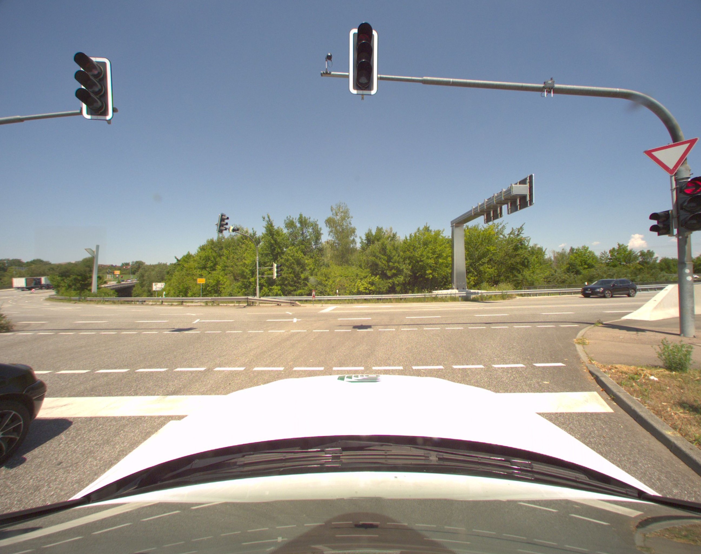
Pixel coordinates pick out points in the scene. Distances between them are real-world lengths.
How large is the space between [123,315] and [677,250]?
23.5 meters

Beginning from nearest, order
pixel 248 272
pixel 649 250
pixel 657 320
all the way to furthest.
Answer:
1. pixel 657 320
2. pixel 248 272
3. pixel 649 250

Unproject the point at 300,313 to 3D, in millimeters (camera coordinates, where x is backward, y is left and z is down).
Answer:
(-14263, 2987, 2044)

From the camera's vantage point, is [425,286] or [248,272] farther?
[248,272]

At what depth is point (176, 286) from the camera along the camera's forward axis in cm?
4156

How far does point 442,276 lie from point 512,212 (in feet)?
47.2

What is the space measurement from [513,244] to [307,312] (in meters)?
26.5

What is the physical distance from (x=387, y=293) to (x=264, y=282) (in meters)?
14.2

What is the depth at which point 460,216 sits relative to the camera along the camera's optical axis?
25067mm

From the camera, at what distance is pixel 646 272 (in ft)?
217

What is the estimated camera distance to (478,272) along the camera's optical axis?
30836 millimetres

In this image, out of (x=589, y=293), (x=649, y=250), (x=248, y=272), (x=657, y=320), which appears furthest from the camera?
(x=649, y=250)

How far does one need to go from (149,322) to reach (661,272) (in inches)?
3916

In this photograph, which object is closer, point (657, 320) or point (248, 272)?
point (657, 320)

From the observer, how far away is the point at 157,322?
459 inches

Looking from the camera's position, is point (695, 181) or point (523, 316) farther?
point (523, 316)

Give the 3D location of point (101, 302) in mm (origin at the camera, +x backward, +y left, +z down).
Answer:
(-32539, 31533, 3328)

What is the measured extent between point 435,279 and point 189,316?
24.3 metres

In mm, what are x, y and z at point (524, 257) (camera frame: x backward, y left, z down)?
(-31533, -20291, -2173)

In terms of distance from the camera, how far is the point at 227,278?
122 ft

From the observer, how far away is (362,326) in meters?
9.05

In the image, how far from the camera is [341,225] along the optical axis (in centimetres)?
3915

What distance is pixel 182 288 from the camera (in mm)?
40146
